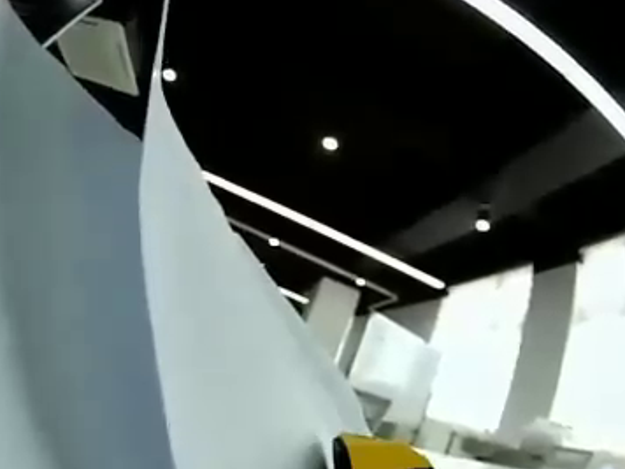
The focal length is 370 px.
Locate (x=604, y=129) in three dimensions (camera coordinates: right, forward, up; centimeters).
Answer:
(192.5, 181.6, 74.1)

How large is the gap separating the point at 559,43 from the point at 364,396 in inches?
72.96

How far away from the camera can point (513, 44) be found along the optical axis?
1734 millimetres

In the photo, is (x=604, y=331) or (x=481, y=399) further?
(x=481, y=399)

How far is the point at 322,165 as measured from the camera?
3598mm

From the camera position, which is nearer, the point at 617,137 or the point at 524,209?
the point at 617,137

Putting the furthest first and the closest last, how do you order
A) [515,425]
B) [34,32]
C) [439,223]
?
[439,223], [515,425], [34,32]

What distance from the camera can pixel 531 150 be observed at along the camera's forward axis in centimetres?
233.6

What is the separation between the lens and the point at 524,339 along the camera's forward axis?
3.053 meters

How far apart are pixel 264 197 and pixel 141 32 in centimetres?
244.3

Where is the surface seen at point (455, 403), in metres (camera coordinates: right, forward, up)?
(1.575, 3.538, -1.822)

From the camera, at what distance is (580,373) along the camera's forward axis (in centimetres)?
224.6

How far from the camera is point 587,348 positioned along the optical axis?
90.36 inches

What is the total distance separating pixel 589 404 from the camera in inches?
78.80

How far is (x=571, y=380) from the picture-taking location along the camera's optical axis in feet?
7.515

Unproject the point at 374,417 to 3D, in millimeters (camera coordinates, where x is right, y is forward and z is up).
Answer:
(226, 1205, -653)

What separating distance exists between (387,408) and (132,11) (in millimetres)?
3202

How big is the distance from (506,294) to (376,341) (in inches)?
93.36

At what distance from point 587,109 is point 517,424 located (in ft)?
8.474

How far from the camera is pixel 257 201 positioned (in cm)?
446.3

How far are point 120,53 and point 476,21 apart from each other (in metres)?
2.618

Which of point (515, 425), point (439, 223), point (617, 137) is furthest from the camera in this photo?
point (439, 223)

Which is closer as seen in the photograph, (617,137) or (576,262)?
(617,137)
